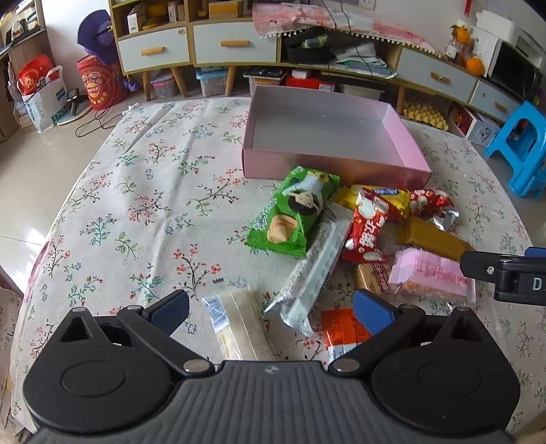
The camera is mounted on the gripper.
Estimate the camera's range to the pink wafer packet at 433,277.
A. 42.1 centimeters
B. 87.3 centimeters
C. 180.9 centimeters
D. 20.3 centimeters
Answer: D
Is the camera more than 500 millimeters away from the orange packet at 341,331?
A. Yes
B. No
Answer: B
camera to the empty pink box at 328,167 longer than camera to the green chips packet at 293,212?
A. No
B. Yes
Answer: B
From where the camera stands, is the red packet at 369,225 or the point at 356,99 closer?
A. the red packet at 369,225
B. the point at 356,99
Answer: A
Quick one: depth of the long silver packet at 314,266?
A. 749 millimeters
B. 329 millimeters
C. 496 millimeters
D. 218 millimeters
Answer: D
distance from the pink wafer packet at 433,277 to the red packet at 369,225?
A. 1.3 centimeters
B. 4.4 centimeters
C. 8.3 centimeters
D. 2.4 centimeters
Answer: C
